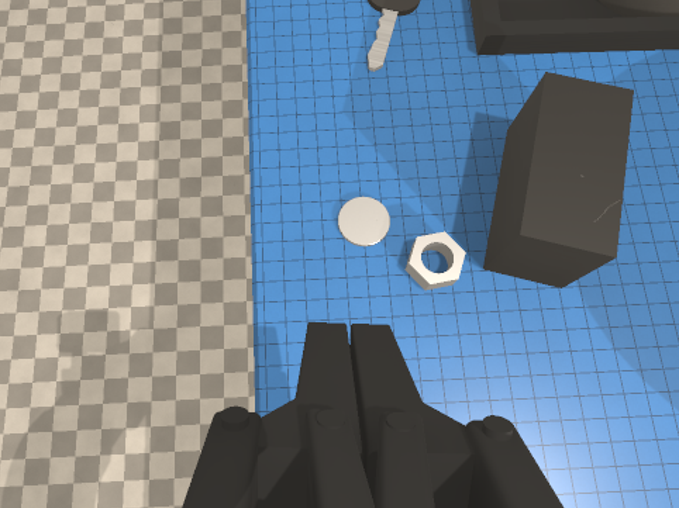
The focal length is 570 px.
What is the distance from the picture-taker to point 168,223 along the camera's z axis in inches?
35.76

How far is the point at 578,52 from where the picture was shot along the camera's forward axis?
0.26 metres

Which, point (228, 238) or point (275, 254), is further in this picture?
point (228, 238)

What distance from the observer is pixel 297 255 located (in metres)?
0.23

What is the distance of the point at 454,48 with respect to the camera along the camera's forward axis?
262 millimetres

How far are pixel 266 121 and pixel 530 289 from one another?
12.9 cm

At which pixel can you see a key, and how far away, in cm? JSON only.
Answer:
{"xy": [390, 4], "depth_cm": 26.4}

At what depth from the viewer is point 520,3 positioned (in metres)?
0.27

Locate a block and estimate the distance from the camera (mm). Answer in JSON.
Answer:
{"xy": [561, 182], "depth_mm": 198}

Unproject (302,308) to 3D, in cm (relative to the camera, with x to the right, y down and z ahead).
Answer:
(-1.5, 2.1, 22.4)

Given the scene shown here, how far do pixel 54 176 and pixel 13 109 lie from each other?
156 mm

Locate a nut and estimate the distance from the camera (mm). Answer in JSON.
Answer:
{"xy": [443, 248], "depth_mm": 228}

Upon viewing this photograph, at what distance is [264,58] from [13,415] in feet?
2.56

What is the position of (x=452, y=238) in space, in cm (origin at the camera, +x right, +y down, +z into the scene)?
(4.5, -0.6, 23.6)

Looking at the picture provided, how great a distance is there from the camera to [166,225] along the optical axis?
0.91 metres

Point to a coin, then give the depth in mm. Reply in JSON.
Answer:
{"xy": [364, 221], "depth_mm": 234}

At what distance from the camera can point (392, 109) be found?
0.826 feet

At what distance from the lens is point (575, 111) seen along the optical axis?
0.21 m
